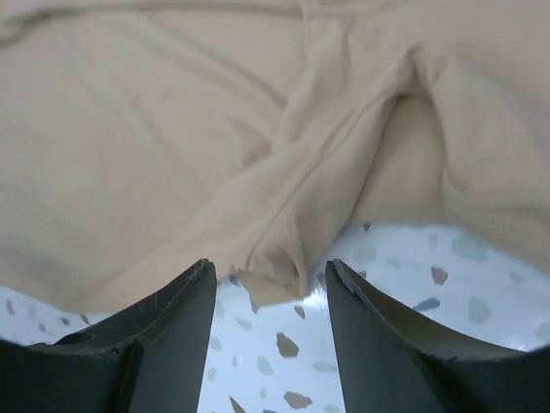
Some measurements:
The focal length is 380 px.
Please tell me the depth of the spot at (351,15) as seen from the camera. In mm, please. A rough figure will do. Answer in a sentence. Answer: Its depth is about 245 millimeters.
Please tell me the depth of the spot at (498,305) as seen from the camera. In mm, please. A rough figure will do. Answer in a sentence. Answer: Its depth is about 208 millimeters.
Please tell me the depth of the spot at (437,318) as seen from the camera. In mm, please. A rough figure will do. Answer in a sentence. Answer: Its depth is about 223 millimeters.
